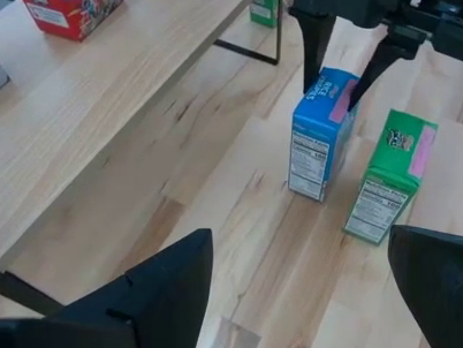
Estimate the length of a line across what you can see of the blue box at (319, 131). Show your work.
True size ≈ 12.8 cm
Opposite edges: (301, 193), (338, 70)
Size in the image = √((338 − 301)² + (193 − 70)²) = 128 px
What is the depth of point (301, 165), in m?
0.360
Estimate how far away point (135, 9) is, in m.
0.352
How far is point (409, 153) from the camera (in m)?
0.297
